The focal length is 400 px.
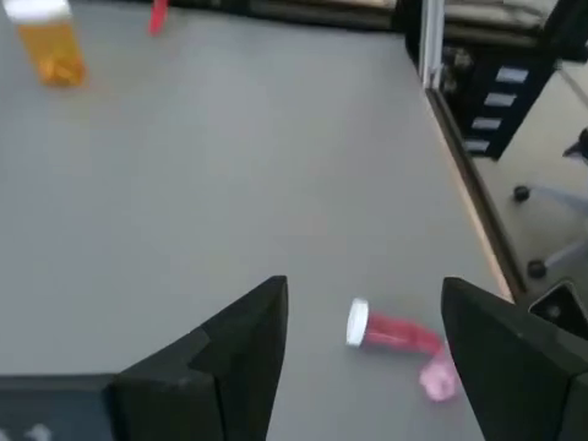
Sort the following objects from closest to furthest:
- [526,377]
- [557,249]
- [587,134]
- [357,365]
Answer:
[526,377] < [357,365] < [587,134] < [557,249]

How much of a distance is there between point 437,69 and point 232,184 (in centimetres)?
29.5

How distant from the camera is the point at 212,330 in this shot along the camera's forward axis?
0.246 ft

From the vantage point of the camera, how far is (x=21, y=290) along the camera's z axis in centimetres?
24.7

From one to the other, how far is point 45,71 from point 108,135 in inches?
3.80

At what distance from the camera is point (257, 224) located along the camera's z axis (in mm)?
293

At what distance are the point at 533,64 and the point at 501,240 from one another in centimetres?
36.5

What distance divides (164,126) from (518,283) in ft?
1.027

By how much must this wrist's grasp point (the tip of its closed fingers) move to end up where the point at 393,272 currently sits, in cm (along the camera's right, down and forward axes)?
(5.1, 1.7, 16.8)

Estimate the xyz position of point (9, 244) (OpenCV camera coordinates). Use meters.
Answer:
(-0.179, 0.015, 0.267)

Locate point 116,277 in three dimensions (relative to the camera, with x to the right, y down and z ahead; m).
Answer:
(-0.110, 0.036, 0.258)

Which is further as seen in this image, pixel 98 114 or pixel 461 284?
pixel 98 114

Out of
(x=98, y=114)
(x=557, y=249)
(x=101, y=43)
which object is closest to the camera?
(x=98, y=114)

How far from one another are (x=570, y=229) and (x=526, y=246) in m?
0.242

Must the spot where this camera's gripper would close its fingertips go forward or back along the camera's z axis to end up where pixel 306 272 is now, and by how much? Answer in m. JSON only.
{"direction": "forward", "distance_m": 0.162}

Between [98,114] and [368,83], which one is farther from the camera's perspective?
[368,83]

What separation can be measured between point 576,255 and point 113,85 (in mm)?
1415

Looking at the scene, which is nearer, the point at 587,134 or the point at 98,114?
the point at 98,114

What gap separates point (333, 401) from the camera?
217mm

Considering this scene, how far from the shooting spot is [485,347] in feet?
0.256

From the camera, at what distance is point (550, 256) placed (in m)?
1.263

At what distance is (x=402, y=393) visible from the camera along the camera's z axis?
222 millimetres

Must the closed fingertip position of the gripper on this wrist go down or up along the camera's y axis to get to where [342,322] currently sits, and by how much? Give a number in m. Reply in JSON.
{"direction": "down", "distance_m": 0.044}

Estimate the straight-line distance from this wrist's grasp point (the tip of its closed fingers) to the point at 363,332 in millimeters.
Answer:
125

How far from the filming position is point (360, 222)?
0.996ft

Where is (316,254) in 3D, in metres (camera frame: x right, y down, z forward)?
(0.017, 0.024, 0.281)

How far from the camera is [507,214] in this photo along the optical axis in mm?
1439
